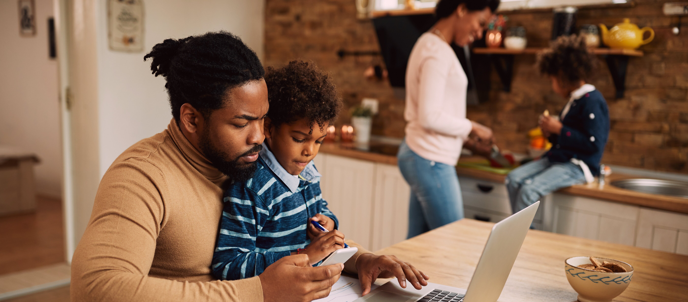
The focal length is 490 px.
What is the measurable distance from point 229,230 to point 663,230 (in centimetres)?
186

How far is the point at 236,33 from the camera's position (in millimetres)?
3785

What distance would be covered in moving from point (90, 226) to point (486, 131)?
1771mm

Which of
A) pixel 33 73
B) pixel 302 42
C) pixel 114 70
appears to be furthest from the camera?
pixel 33 73

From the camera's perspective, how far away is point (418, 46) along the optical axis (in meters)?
2.07

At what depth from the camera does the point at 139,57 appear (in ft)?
10.1

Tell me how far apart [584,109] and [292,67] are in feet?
5.26

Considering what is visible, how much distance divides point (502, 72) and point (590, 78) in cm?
60

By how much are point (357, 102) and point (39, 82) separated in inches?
128

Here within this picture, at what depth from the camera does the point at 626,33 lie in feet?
7.55

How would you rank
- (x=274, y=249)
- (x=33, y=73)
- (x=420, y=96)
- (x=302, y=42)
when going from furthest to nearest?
(x=33, y=73) > (x=302, y=42) > (x=420, y=96) > (x=274, y=249)

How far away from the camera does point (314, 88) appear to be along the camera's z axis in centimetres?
104

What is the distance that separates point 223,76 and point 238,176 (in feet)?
0.64

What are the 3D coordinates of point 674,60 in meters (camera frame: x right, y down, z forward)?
(1.60, -0.44, 2.37)

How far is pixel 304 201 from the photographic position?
1.10 meters

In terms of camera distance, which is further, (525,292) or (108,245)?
(525,292)

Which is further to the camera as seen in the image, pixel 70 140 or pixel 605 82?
pixel 70 140

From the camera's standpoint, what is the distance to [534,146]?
8.81 ft

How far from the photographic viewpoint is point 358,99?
3559mm

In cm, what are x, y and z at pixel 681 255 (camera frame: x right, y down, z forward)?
(92, 28, 133)

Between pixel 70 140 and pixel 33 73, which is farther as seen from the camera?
pixel 33 73

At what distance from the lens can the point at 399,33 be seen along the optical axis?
2906 millimetres

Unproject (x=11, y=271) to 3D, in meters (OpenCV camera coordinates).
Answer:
(-1.99, 0.72, 2.94)
